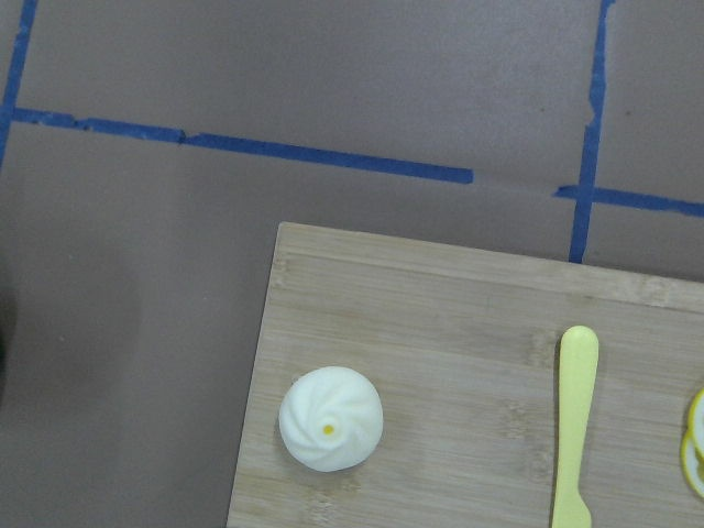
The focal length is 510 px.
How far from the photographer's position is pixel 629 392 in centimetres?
29.9

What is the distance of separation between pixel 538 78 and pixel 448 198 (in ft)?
0.328

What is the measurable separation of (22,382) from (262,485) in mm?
176

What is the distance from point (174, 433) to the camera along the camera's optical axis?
0.328 meters

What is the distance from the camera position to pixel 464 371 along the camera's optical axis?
12.06 inches

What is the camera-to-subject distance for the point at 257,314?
0.332 metres

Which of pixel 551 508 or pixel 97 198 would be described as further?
pixel 97 198

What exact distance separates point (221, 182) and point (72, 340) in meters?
0.144

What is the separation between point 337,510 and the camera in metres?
0.303

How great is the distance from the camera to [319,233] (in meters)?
0.319

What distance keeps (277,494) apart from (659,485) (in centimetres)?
22.3

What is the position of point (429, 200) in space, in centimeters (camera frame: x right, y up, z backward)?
(5.0, 4.0, -33.3)

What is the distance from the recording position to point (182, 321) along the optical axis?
0.335 meters

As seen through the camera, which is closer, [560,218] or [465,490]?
[465,490]

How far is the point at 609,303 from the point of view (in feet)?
1.002

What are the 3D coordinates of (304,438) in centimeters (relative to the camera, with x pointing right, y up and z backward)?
(-2.7, -9.5, -27.5)

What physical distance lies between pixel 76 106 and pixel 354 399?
0.901 ft

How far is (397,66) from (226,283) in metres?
0.184

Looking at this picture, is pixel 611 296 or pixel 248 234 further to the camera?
pixel 248 234

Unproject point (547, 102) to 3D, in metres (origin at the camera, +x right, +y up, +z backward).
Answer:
(0.127, 0.105, -0.334)

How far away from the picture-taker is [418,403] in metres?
0.306
